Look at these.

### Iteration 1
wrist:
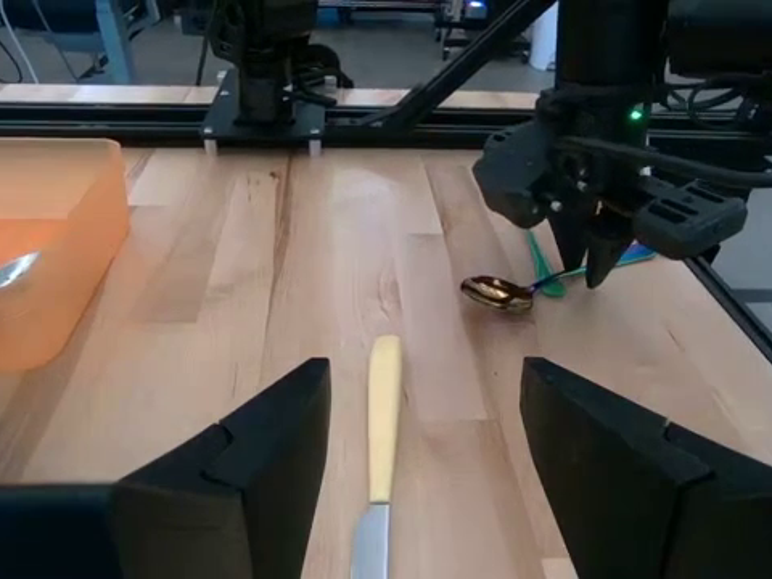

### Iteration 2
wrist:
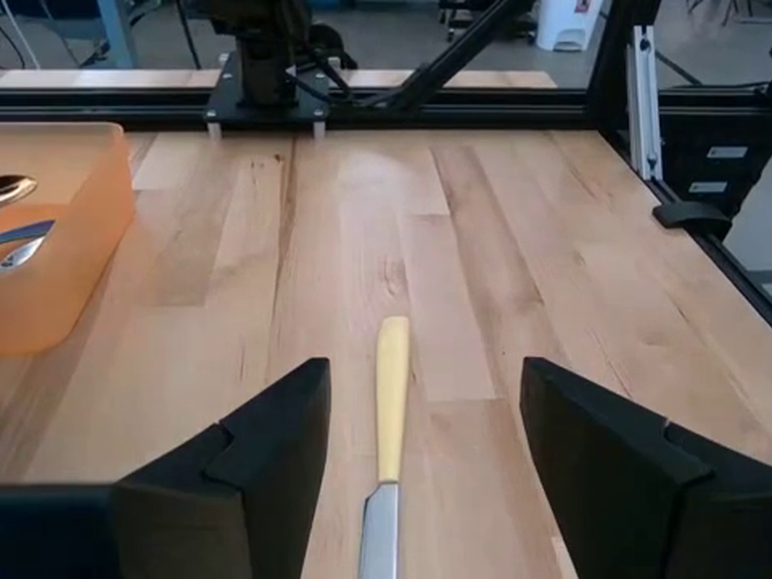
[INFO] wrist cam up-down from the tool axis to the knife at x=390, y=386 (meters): down by 0.09
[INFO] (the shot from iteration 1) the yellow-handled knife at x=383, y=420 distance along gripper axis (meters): 0.15
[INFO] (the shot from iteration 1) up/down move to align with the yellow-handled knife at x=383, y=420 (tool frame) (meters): down by 0.11
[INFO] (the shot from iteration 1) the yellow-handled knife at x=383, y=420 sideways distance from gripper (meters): left by 0.01
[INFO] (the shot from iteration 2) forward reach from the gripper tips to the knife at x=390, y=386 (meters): 0.16
